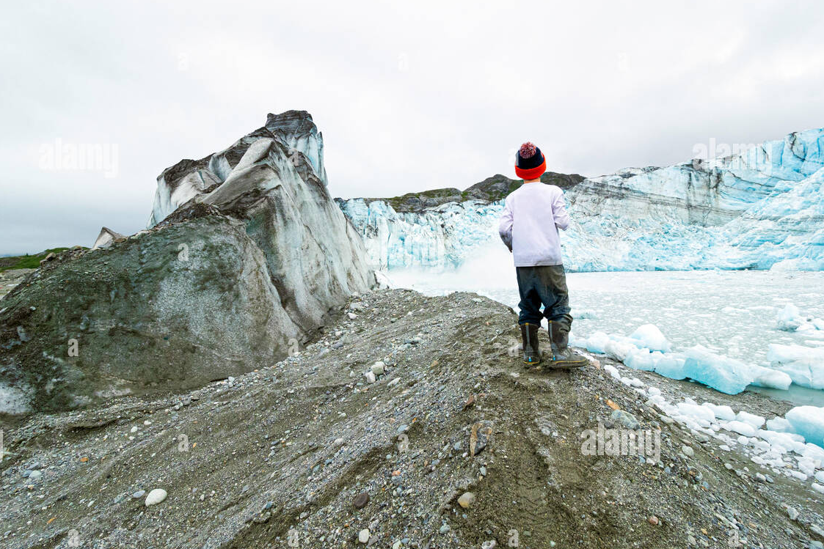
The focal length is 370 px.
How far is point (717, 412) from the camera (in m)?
4.402
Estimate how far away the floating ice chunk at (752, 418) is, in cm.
428.5
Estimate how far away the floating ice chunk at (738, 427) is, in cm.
405.1
